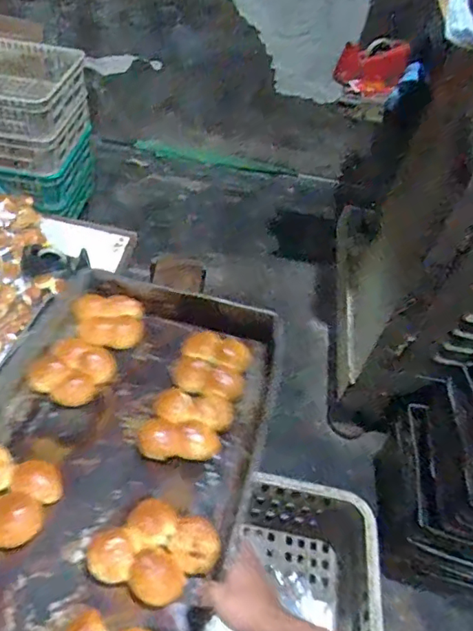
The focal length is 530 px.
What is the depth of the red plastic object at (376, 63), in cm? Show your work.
Edge pixels: (335, 66), (407, 66)
Actual span ≈ 19.9 cm
Span in pixels = 407 - 335 = 72 px
Distance = focal length * actual span / span in pixels = 530 * 19.9 / 72 = 146.5 cm
